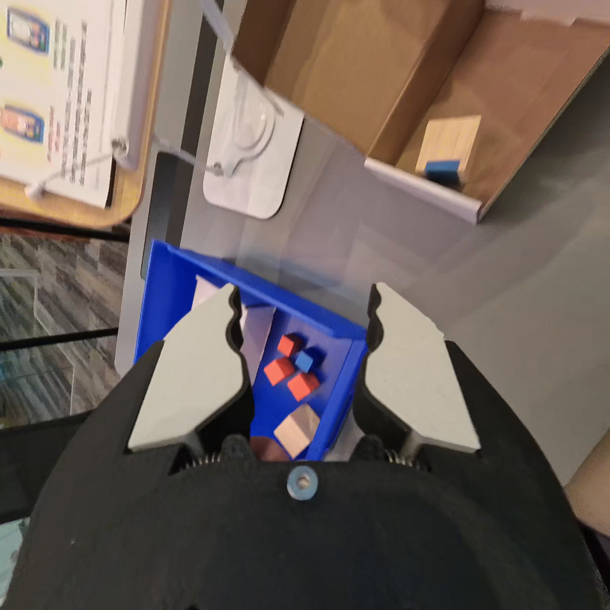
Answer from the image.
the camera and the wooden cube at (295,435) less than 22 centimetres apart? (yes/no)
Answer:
No
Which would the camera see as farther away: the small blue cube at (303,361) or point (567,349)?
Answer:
The small blue cube at (303,361)
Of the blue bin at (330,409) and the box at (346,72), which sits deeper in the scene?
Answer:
The blue bin
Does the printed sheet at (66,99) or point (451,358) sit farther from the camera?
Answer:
The printed sheet at (66,99)
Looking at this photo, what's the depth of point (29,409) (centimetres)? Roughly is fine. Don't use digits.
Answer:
Three hundred sixty-five centimetres
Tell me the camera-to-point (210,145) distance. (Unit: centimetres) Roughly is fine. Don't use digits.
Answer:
Forty centimetres
